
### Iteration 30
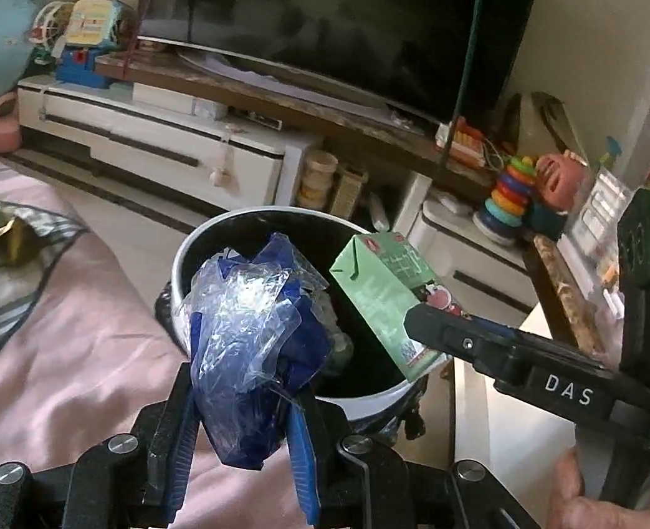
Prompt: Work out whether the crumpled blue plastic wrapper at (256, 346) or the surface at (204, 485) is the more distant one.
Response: the surface at (204, 485)


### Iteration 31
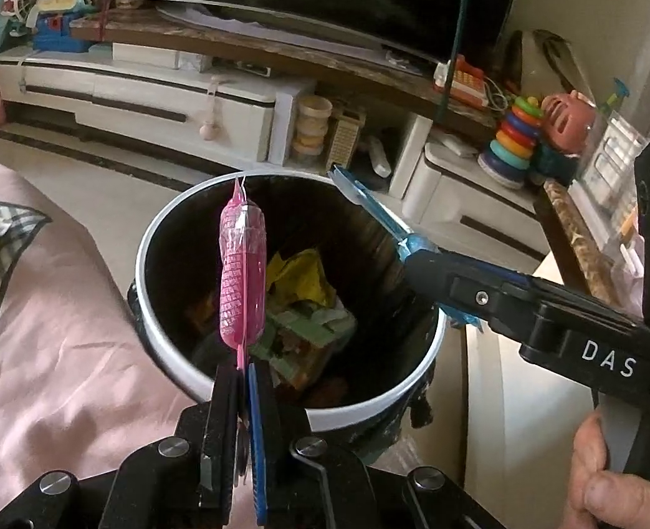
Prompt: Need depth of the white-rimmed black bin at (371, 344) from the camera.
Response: 13 inches

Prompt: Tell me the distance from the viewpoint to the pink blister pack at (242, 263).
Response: 5 inches

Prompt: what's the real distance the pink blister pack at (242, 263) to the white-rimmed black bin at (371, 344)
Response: 8 inches


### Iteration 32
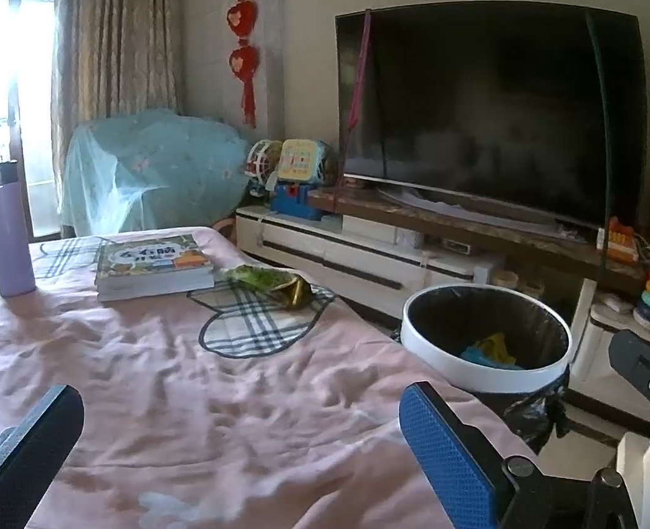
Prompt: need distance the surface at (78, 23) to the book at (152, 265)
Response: 92 inches

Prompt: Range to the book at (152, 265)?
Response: 19 inches

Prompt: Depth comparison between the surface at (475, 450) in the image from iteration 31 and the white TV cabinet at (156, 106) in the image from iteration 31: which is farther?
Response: the white TV cabinet at (156, 106) in the image from iteration 31

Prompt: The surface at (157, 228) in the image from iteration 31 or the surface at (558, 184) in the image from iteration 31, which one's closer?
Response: the surface at (157, 228) in the image from iteration 31

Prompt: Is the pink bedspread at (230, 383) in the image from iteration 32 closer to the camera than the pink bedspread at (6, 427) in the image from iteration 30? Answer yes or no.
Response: no

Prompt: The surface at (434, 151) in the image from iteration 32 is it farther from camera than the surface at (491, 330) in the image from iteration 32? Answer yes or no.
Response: yes

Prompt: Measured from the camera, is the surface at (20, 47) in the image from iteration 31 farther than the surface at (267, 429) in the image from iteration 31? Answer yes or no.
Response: yes

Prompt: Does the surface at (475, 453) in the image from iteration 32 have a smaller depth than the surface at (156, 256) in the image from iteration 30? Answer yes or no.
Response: yes

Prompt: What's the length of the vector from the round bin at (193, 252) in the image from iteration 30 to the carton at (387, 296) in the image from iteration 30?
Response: 6 inches

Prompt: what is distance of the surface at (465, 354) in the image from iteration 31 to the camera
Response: 34 inches

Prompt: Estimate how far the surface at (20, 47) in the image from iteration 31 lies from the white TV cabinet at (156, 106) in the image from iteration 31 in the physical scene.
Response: 30 inches

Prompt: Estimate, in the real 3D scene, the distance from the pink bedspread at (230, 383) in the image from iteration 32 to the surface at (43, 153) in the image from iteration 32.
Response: 95 inches

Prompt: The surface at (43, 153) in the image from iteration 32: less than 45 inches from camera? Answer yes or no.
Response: no

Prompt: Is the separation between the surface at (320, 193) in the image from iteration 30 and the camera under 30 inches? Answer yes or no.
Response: no

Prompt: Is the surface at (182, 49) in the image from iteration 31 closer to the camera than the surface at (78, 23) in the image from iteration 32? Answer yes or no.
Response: yes

